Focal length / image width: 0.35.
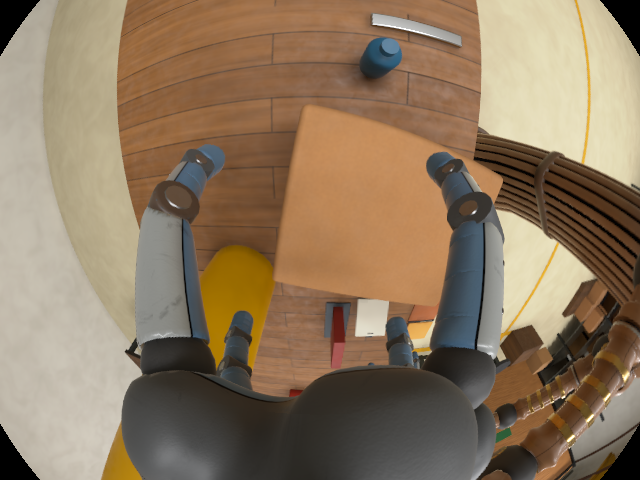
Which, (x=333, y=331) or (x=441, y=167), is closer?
(x=441, y=167)

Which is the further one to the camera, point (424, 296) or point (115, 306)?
point (115, 306)

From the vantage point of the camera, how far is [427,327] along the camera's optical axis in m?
0.93

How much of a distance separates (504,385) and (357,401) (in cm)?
531.0

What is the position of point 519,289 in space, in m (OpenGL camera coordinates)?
(2.460, -0.610, -1.912)

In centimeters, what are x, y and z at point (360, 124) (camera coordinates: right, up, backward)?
(6.3, 17.9, -30.9)

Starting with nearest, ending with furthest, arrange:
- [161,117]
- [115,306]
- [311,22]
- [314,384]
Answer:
1. [314,384]
2. [311,22]
3. [161,117]
4. [115,306]

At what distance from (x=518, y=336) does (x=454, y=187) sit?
156.26 inches

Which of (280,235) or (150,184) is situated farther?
(150,184)

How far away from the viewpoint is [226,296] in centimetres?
53.7

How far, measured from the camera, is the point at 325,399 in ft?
0.09

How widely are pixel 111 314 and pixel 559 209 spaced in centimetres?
512.1

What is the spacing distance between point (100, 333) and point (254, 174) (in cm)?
425.8

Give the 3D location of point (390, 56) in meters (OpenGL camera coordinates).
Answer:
(0.142, 0.371, -0.325)

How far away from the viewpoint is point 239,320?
0.19 metres

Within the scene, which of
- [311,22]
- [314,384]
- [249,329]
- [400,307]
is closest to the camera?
[314,384]

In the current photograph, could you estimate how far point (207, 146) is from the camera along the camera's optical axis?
0.395 feet

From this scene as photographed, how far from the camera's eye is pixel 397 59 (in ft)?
1.10

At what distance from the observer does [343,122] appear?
12.16 inches

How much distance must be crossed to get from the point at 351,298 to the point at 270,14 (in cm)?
101.0

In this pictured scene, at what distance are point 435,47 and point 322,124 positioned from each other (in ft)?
1.64

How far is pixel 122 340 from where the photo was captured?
8.875 ft

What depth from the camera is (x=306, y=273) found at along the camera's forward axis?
1.486ft
